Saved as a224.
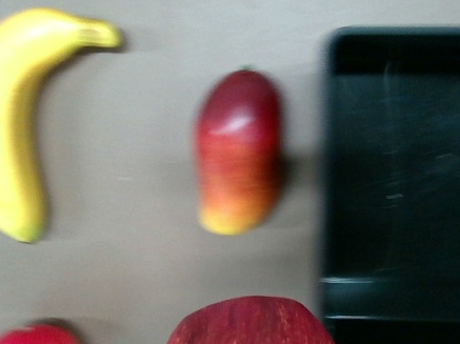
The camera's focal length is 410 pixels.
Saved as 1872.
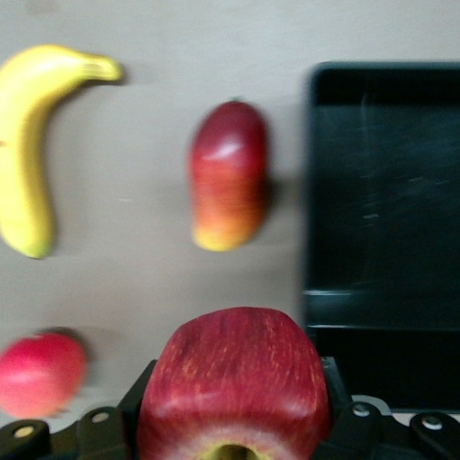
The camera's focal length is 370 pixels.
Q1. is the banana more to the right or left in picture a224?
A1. Left

